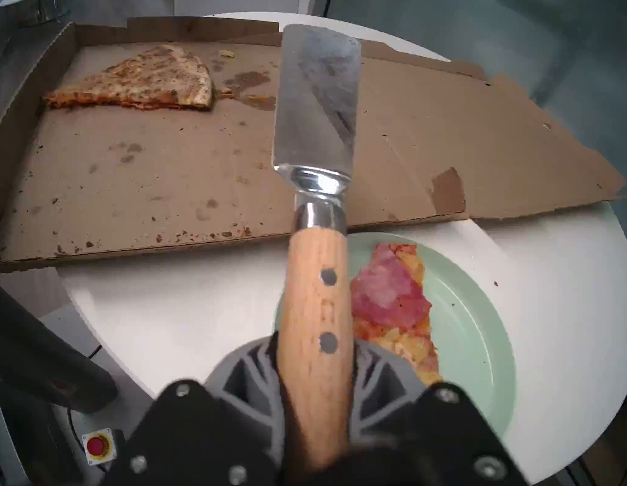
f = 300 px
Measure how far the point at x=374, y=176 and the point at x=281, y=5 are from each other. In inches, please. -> 41.7 inches.
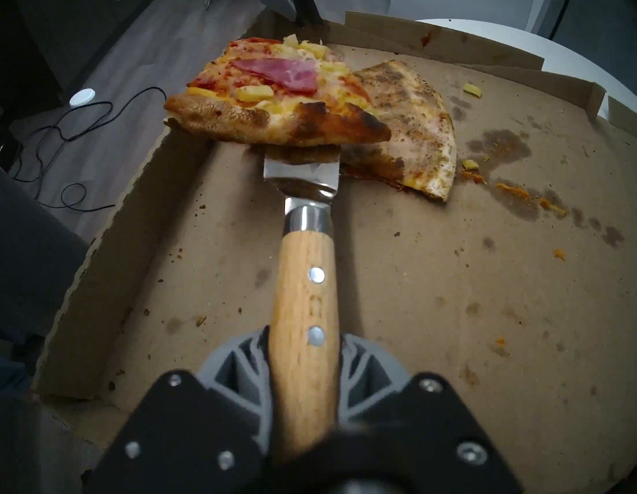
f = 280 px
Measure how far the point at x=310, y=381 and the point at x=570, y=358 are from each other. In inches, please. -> 7.4 inches.
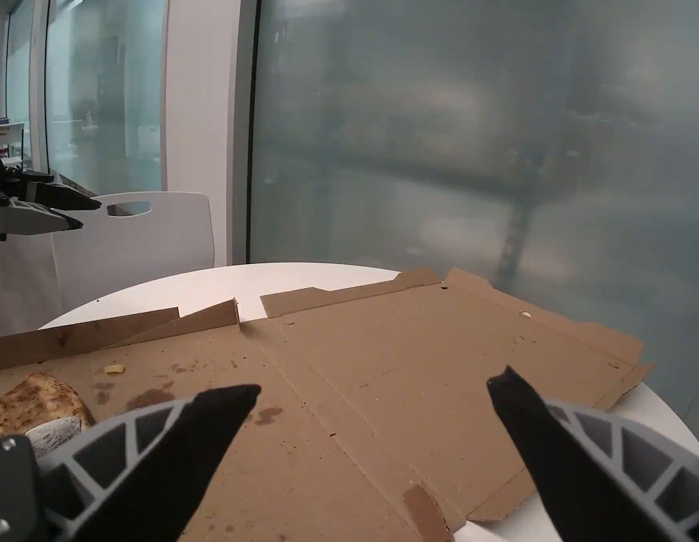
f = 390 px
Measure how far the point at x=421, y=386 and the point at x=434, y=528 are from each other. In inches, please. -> 8.5 inches.
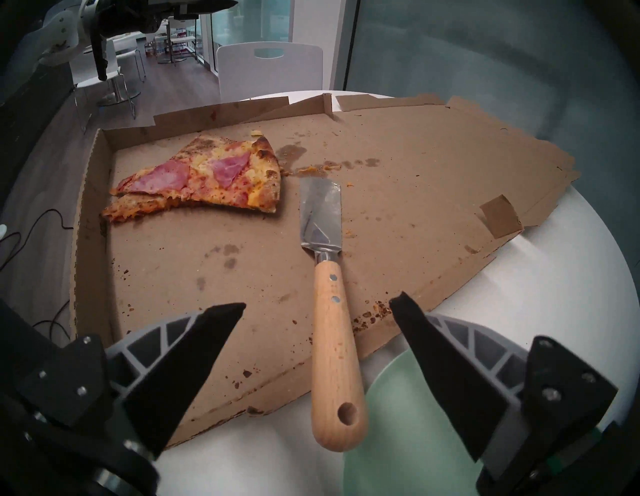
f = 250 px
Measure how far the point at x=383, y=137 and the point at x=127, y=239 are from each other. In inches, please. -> 17.1 inches.
